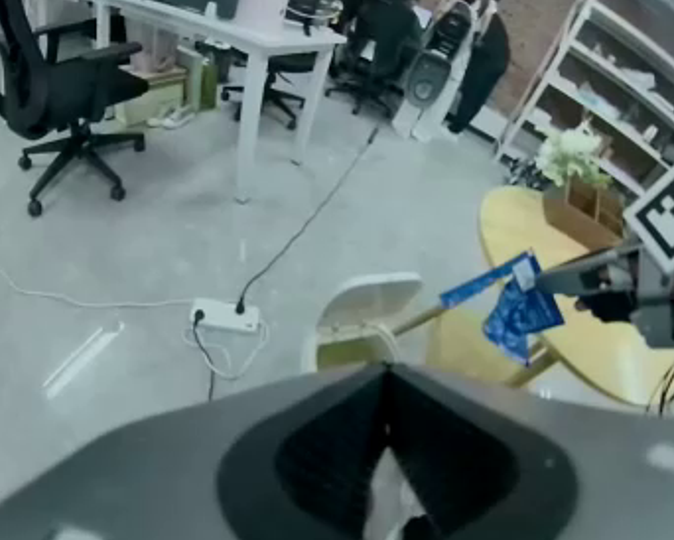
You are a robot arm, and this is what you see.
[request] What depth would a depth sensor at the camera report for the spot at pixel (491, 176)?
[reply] Estimated at 2444 mm.
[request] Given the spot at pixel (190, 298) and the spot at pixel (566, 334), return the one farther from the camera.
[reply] The spot at pixel (190, 298) is further.
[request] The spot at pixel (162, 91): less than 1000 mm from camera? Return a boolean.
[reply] False
